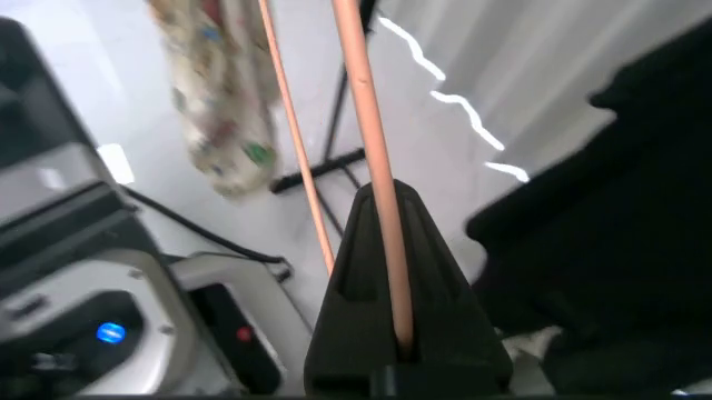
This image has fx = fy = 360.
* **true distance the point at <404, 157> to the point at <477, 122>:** 41 centimetres
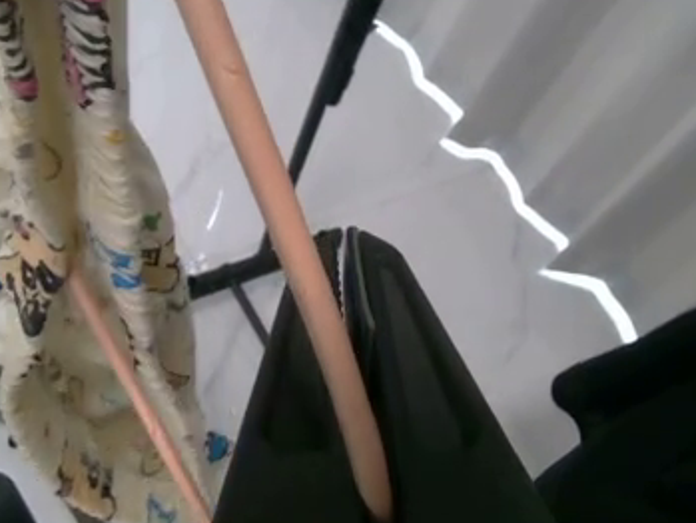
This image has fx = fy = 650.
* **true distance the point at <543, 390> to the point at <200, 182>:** 86 centimetres
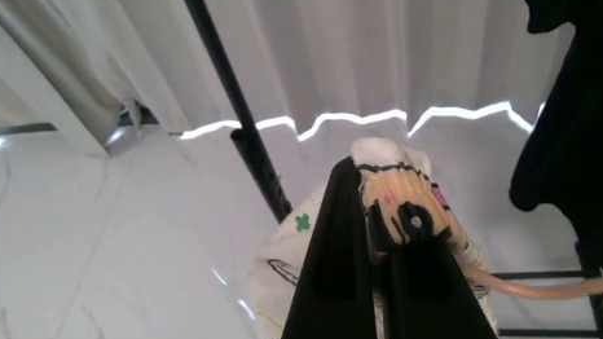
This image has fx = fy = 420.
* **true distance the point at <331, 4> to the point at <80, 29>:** 81 centimetres
